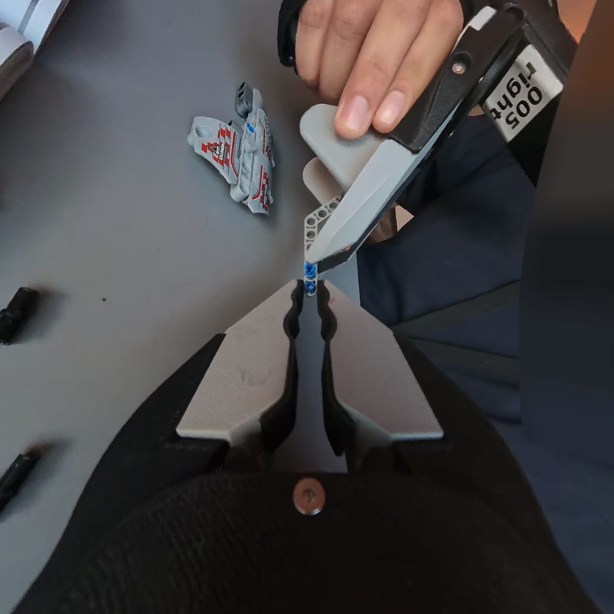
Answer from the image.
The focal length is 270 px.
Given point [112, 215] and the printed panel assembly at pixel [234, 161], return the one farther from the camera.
The printed panel assembly at pixel [234, 161]
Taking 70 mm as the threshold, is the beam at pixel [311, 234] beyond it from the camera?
Yes
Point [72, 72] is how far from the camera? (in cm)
About 11.0 cm
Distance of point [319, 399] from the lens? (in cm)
About 17.5 cm
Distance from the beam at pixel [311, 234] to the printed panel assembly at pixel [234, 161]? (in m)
About 0.059 m
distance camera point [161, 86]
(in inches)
About 5.6 in
